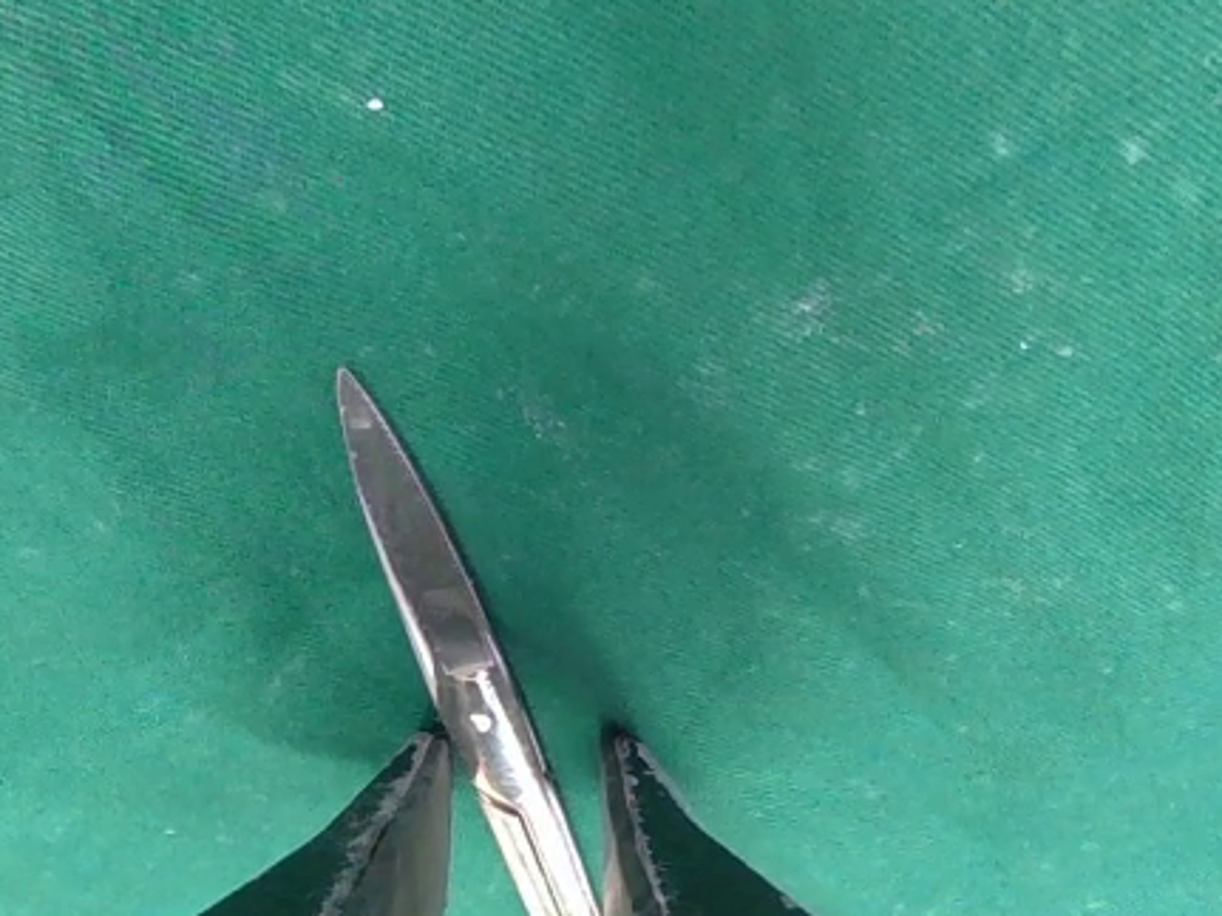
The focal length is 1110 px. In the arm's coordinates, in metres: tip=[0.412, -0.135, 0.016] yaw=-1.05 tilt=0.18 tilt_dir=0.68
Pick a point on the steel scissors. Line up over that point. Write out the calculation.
Steel scissors: pixel (466, 673)
Going straight down, the gripper lands at: (527, 753)
Offset right in the picture ~ -0.006 m
Offset up in the picture ~ 0.017 m
Picture right, in the arm's axes = (cos(yaw), sin(yaw)) = (cos(-1.05), sin(-1.05)) = (0.498, -0.867)
Picture up, in the arm's axes = (-sin(yaw), cos(yaw)) = (0.867, 0.498)
Move = offset right * picture right + offset up * picture up = -0.006 * (0.498, -0.867) + 0.017 * (0.867, 0.498) = (0.012, 0.014) m
Goal = tip + move = (0.412, -0.135) + (0.012, 0.014) = (0.424, -0.121) m
Distance to move = sqrt(0.012**2 + 0.014**2) = 0.018 m
Already lined up (within 0.02 m)? 0.018 < 0.02, so yes
